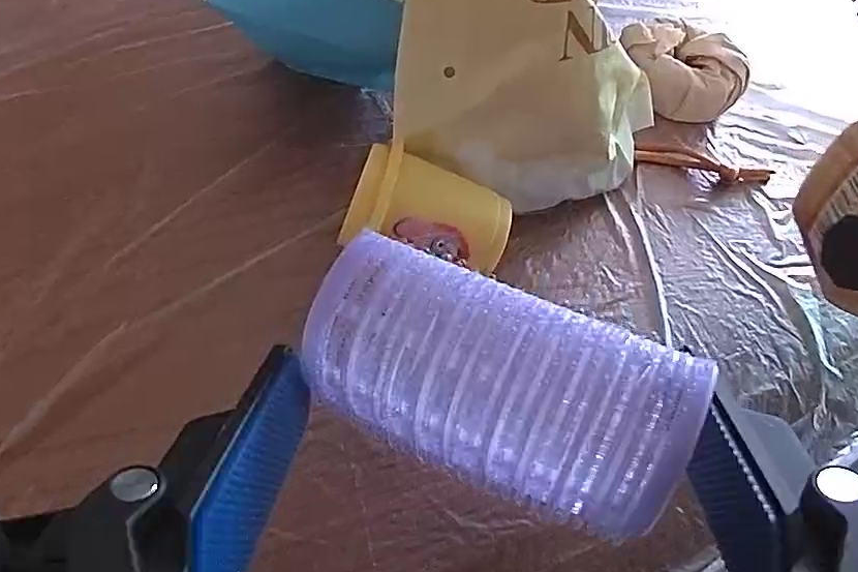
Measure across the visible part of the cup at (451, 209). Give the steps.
Actual size ~ 4.2 cm
Opposite edges: (355, 190), (509, 221)
Size in the image = sqrt((509 - 355)**2 + (221 - 190)**2) = 157 px
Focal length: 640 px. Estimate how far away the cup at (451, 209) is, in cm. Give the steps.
Distance = focal length * actual size / size in the image = 640 * 4.2 / 157 = 17.1 cm
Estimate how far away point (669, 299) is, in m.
0.190
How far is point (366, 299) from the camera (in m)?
0.099
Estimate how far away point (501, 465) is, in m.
0.089
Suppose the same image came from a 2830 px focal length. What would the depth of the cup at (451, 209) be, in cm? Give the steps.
Distance = focal length * actual size / size in the image = 2830 * 4.2 / 157 = 75.7 cm
